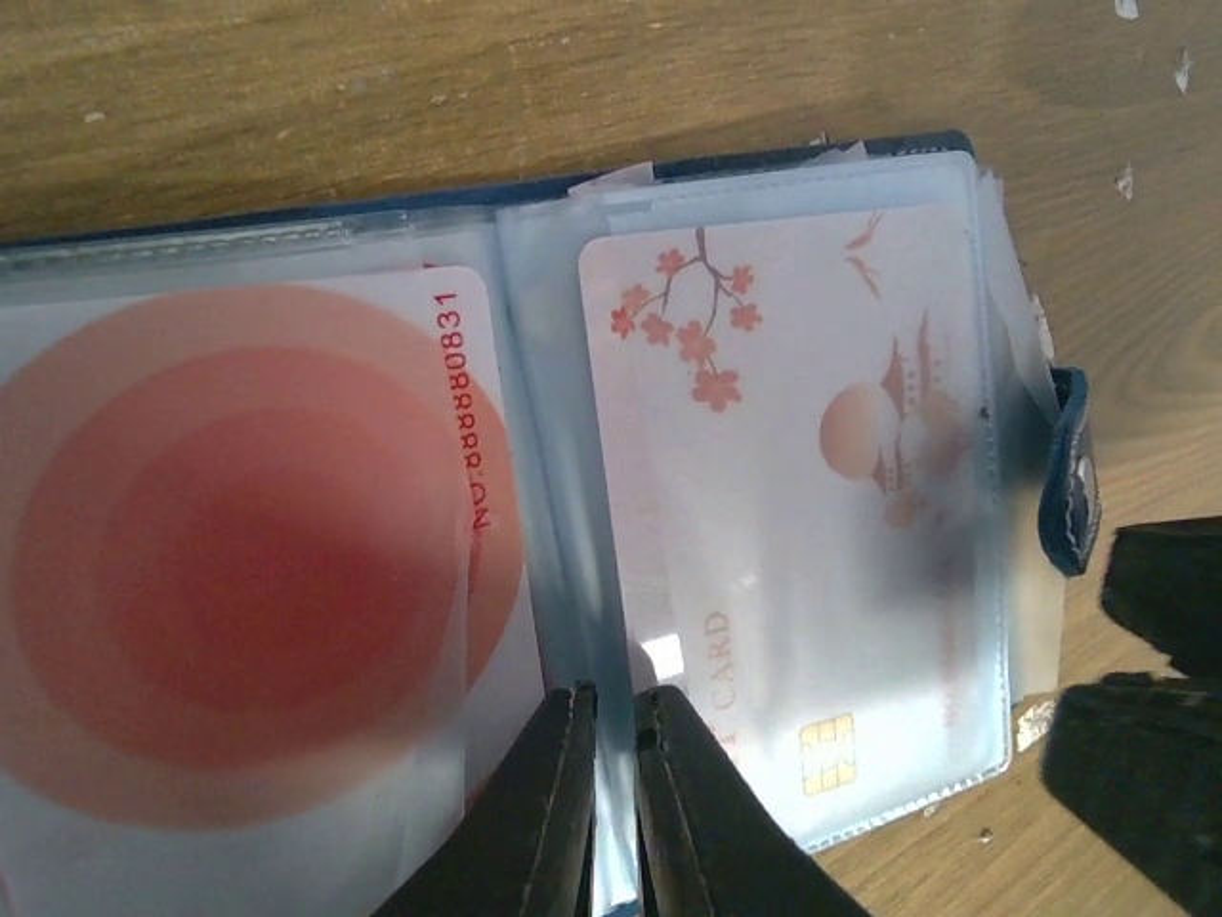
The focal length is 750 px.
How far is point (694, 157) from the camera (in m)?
0.100
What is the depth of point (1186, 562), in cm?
9.8
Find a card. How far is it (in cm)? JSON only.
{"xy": [791, 392], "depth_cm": 9.4}
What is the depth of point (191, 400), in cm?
7.1
